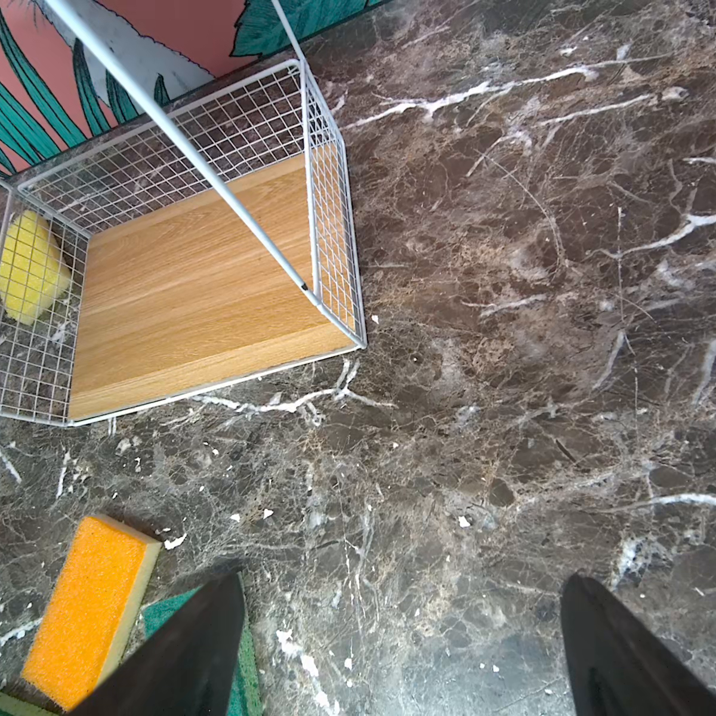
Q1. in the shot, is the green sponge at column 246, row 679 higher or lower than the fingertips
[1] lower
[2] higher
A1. 1

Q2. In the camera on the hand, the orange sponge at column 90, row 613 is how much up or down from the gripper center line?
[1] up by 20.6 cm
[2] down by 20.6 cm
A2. 2

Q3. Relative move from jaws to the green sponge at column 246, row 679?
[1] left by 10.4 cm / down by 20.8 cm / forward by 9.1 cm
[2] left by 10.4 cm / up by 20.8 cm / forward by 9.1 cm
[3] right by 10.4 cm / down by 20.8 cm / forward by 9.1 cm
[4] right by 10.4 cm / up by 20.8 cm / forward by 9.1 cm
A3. 1

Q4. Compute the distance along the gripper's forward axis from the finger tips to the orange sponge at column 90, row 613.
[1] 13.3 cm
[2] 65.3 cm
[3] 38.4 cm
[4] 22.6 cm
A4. 1

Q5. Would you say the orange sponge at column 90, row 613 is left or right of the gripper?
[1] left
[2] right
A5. 1

